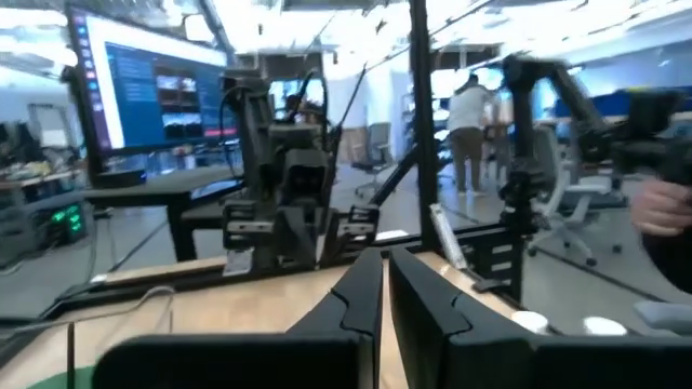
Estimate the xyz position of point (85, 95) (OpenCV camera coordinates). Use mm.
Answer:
(-746, -291, 983)

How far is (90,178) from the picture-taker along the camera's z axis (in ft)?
3.762

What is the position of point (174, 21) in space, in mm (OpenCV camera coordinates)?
(-1998, -2033, 3980)

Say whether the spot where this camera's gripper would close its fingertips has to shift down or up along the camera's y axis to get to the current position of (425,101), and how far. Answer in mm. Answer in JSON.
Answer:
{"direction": "up", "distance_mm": 216}

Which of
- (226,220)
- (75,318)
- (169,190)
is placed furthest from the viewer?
(169,190)

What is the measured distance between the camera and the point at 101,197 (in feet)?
3.646

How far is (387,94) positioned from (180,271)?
4433mm

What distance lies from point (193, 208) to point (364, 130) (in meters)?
4.001

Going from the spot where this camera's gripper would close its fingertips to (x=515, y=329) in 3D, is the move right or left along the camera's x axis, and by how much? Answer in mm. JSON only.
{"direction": "right", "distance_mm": 18}

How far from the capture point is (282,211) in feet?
1.271

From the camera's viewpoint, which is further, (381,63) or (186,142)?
(381,63)

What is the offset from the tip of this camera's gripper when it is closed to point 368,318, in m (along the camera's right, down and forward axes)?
(-0.007, 0.003, -0.046)

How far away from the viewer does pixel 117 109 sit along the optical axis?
106.5 cm

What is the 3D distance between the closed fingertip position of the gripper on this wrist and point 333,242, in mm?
318

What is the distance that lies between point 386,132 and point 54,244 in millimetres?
4067

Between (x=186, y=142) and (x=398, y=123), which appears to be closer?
(x=186, y=142)

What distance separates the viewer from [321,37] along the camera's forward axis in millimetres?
4653

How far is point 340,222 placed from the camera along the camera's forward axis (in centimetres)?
42.8

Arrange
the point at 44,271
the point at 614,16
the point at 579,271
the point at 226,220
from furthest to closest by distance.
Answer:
the point at 614,16 > the point at 44,271 > the point at 579,271 > the point at 226,220

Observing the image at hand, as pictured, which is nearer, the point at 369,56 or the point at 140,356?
the point at 140,356

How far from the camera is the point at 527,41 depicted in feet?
14.733

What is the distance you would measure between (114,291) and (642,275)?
2737 millimetres

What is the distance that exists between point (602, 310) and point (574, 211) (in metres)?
0.817

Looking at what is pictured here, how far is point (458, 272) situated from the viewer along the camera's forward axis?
2.141ft

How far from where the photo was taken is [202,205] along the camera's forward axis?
44.00 inches

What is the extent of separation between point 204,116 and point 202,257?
624 mm

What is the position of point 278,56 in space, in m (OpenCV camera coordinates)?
(-0.955, -1.919, 4.733)
